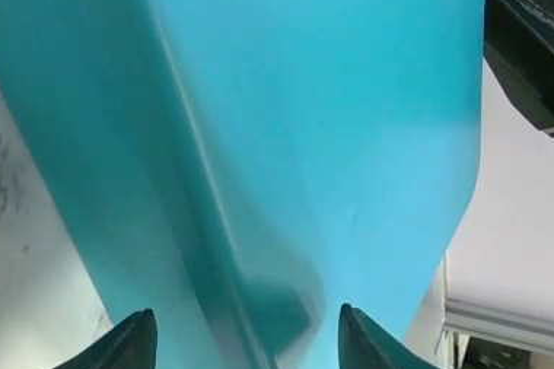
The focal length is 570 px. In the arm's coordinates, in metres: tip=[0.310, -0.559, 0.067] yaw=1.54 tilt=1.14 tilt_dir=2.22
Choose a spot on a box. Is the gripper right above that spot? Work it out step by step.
Box: pixel (286, 75)
Spot straight below the gripper: (244, 322)
Gap right in the picture ~ -0.007 m, ignoring height (the point only appears right of the landing spot because of the viewpoint)
Gap up in the picture ~ 0.062 m
Picture right, in the arm's axes = (cos(yaw), sin(yaw)) = (cos(1.54), sin(1.54)) = (0.031, 1.000)
Picture up, in the arm's axes = (-sin(yaw), cos(yaw)) = (-1.000, 0.031)
Move = gap right * picture right + gap up * picture up = -0.007 * (0.031, 1.000) + 0.062 * (-1.000, 0.031) = (-0.062, -0.005) m
Goal = tip + move = (0.310, -0.559) + (-0.062, -0.005) = (0.248, -0.564) m
Length of the move = sqrt((-0.062)**2 + (-0.005)**2) = 0.062 m
Lined up (within 0.02 m)? 0.062 >= 0.02, so no
